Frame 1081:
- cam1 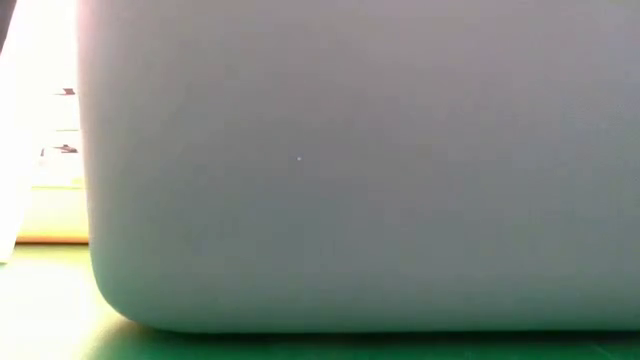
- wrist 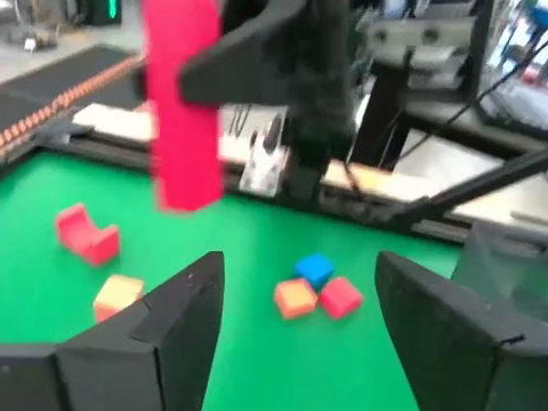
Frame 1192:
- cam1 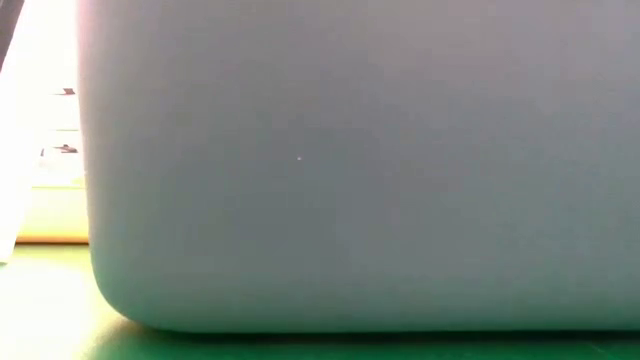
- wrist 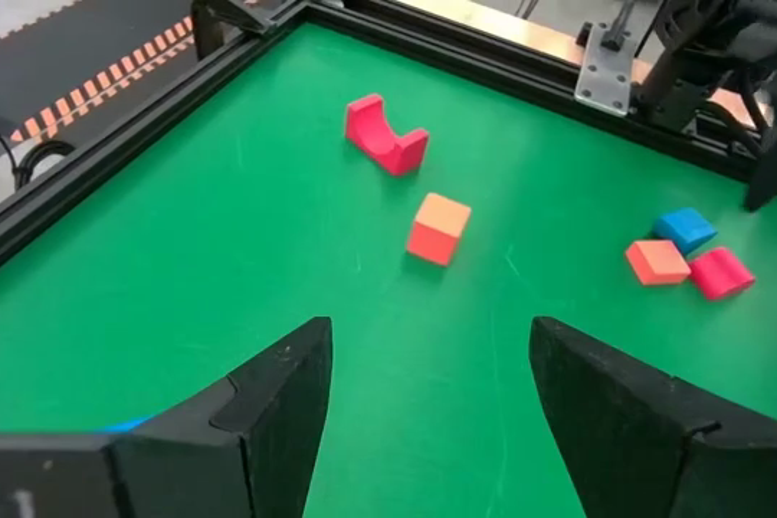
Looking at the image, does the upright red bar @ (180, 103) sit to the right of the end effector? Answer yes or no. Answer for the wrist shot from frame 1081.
No
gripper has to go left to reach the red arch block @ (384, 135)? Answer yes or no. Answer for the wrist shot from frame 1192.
Yes
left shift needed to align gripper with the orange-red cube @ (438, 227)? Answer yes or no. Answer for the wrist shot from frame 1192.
No
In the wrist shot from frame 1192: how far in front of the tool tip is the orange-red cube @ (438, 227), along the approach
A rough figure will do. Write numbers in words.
Nineteen centimetres
